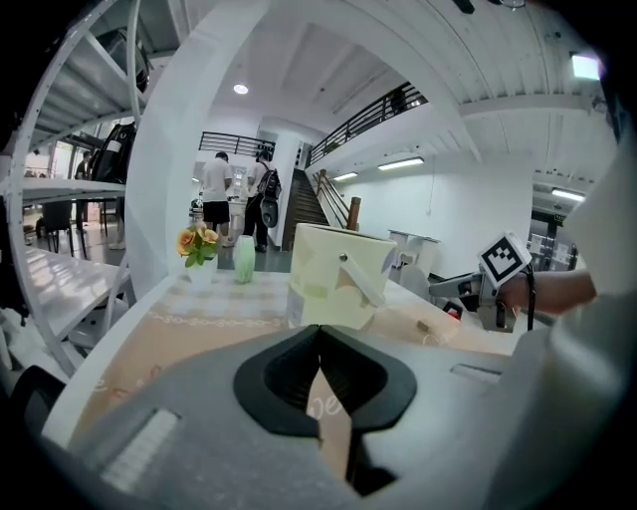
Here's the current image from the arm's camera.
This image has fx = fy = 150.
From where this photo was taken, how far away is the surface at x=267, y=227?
Somewhere near 2.36 metres.

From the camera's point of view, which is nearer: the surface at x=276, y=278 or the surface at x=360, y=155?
The surface at x=276, y=278, it seems.

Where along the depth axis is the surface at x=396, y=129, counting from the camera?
2.10 metres from the camera.

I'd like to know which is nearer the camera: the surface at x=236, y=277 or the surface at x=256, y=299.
The surface at x=256, y=299 sits closer.

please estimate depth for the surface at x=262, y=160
It's 2.14 metres away.

